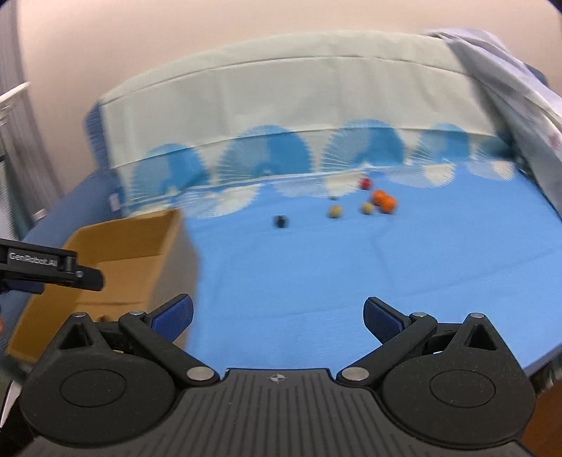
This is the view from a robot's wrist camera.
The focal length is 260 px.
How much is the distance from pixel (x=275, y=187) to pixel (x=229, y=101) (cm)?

27.8 cm

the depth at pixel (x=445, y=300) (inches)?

14.1 in

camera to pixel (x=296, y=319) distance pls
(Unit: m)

0.392 m

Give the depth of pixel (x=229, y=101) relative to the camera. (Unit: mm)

654 mm

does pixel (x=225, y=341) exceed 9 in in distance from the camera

Yes

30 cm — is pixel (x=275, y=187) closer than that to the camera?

No

